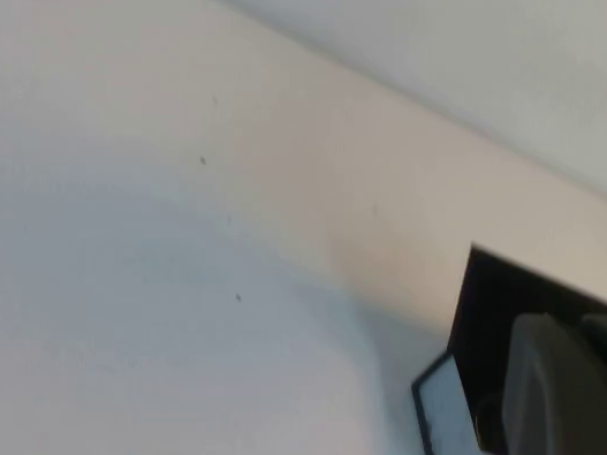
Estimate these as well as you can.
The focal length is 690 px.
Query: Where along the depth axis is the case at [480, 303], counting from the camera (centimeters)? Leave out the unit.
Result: 38.1
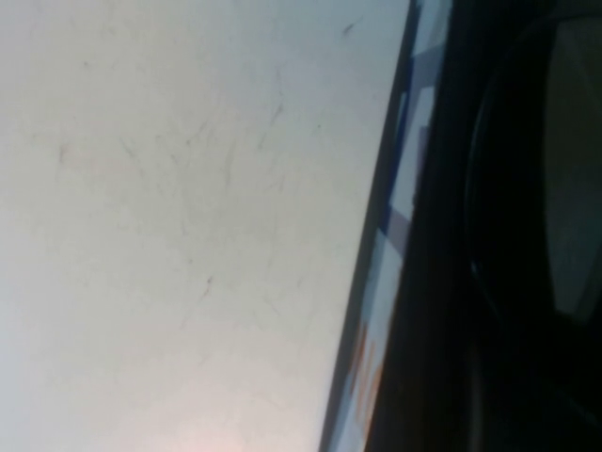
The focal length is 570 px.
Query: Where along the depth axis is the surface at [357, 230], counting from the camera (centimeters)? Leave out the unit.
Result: 14.9
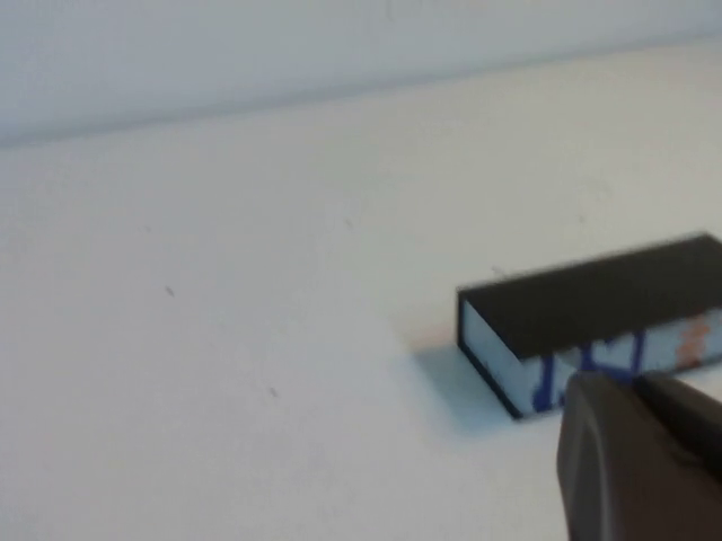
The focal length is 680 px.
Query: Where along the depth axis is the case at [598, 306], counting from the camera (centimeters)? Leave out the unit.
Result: 35.6
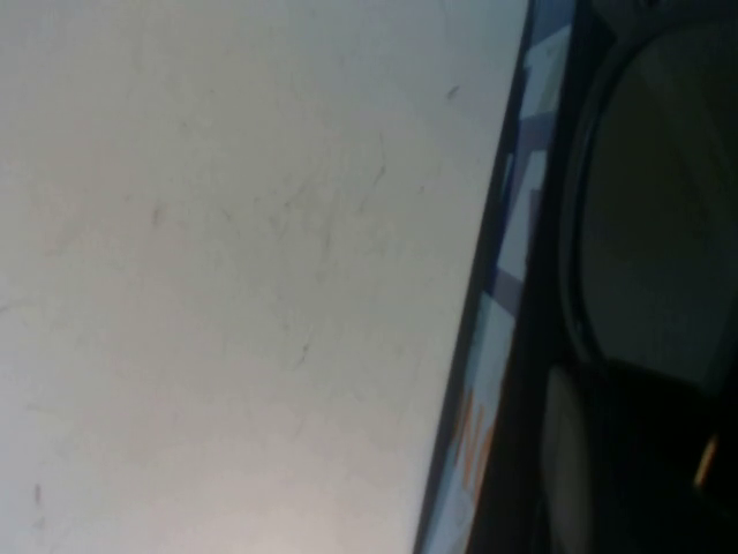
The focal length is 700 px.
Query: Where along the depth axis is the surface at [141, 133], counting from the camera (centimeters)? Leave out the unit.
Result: 17.3
